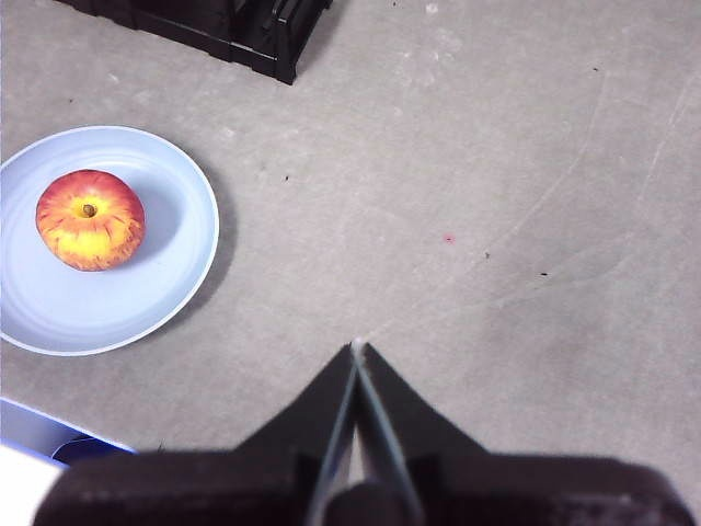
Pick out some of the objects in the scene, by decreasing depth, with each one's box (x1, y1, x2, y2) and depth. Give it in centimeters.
black plastic crate: [57, 0, 332, 84], 47.6 cm
light blue plate: [0, 126, 219, 355], 39.9 cm
red yellow apple: [36, 170, 146, 271], 35.8 cm

